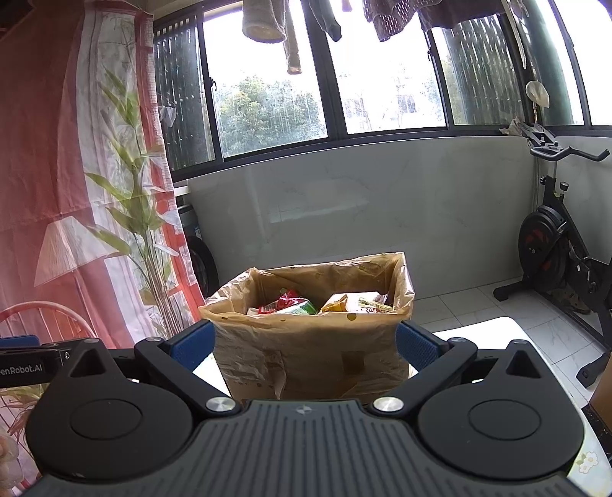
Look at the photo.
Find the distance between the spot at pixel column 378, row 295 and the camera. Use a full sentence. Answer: Measured from the camera, the spot at pixel column 378, row 295 is 1.4 ft away.
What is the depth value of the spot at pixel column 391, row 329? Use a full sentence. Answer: The spot at pixel column 391, row 329 sits 1.0 ft from the camera.
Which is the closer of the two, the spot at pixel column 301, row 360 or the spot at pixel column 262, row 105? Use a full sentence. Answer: When the spot at pixel column 301, row 360 and the spot at pixel column 262, row 105 are compared by distance to the camera, the closer is the spot at pixel column 301, row 360.
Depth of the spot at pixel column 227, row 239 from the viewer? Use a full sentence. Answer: In this image, the depth of the spot at pixel column 227, row 239 is roughly 5.5 ft.
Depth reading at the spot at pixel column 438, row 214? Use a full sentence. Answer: The spot at pixel column 438, row 214 has a depth from the camera of 5.1 ft.
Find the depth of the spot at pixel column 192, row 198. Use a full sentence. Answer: Along the camera's viewing axis, the spot at pixel column 192, row 198 is 5.3 ft out.
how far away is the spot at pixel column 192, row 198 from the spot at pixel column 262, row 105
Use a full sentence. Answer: The segment joining the spot at pixel column 262, row 105 and the spot at pixel column 192, row 198 has a length of 2.3 ft.
